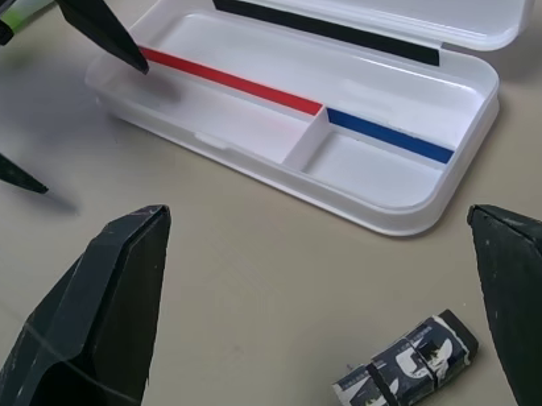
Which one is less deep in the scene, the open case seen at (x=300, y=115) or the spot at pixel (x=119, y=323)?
The spot at pixel (x=119, y=323).
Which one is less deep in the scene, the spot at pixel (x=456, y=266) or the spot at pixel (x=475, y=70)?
The spot at pixel (x=456, y=266).
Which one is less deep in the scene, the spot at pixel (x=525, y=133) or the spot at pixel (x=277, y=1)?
The spot at pixel (x=525, y=133).
